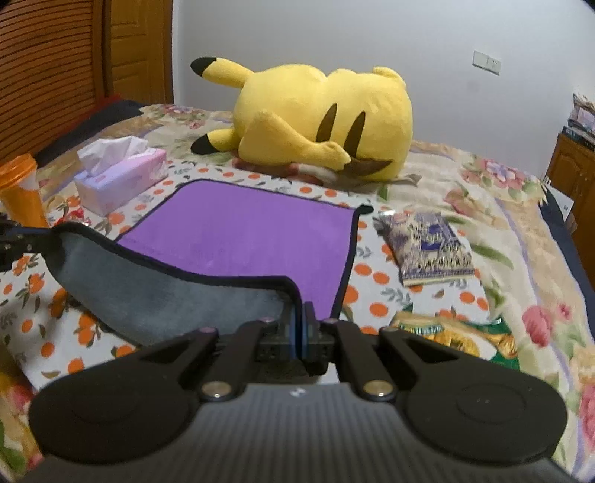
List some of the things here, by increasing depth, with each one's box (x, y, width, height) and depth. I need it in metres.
pink tissue box: [74, 148, 93, 68]; 0.343 m
yellow plush toy: [191, 57, 221, 124]; 0.467 m
white wall switch: [485, 57, 16, 18]; 0.979 m
white wall switch: [473, 51, 16, 18]; 0.998 m

